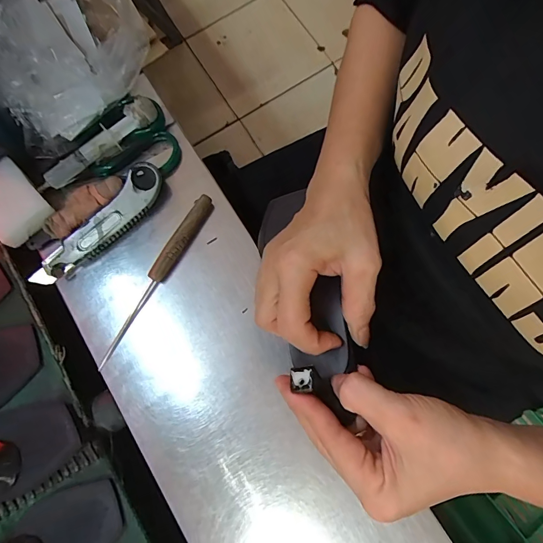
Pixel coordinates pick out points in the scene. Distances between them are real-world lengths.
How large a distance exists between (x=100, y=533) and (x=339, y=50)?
194.1 centimetres

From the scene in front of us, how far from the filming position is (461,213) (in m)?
0.228

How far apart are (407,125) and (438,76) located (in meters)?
0.033

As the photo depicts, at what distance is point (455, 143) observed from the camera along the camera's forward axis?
215mm

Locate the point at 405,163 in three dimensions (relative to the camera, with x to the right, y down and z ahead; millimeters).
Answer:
(91, -73, 252)

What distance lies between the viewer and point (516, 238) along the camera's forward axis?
0.207m

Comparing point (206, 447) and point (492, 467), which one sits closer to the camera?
point (492, 467)

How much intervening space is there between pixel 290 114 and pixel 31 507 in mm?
1351

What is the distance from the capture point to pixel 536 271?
0.201 metres

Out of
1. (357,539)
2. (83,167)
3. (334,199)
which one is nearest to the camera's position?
(334,199)

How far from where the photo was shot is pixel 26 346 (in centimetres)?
38.7

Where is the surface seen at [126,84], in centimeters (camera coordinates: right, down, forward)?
(-15.5, -20.1, 39.8)

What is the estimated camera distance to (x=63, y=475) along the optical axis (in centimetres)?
35.7

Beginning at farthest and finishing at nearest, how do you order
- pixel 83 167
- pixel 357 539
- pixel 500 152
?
pixel 83 167, pixel 357 539, pixel 500 152

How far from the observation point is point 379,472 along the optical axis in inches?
8.34

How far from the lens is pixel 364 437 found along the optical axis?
0.823ft

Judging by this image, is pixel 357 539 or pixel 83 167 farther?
pixel 83 167

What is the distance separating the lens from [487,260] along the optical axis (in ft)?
0.728

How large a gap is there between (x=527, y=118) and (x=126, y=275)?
34.9cm

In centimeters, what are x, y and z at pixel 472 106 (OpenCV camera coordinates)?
(11.0, -9.1, 20.4)

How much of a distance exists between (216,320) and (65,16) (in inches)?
14.18

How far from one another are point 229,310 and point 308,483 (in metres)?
0.175
